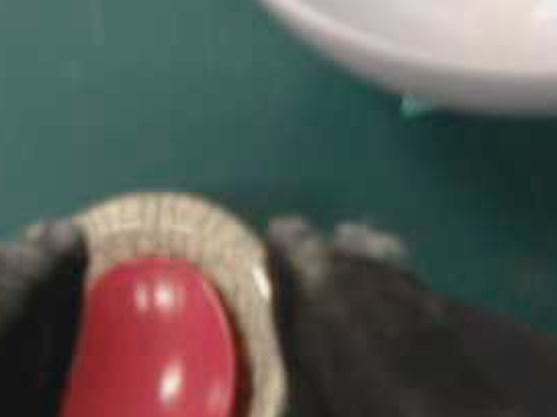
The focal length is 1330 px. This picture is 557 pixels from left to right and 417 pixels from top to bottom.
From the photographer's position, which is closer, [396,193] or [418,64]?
[418,64]

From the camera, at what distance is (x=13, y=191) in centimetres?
32.4

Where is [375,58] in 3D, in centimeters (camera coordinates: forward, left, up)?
(25.1, -1.8, 2.8)

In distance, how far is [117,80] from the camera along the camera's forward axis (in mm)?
337

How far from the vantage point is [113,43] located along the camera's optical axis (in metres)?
0.344

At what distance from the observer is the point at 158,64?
1.111 feet

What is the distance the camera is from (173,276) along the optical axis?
27.4cm

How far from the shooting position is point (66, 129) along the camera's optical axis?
0.331 meters

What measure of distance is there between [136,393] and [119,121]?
0.088 meters

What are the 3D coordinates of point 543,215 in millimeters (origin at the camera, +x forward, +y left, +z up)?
(302, -59, -2)

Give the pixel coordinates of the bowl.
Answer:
(367, 29)

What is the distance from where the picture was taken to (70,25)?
1.146 feet

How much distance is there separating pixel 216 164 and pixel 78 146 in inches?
1.41

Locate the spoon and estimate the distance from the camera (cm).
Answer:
(146, 395), 26.5 cm

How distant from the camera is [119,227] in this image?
279 millimetres

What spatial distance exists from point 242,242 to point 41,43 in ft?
0.345

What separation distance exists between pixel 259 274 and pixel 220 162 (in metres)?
0.058

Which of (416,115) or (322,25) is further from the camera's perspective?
(416,115)
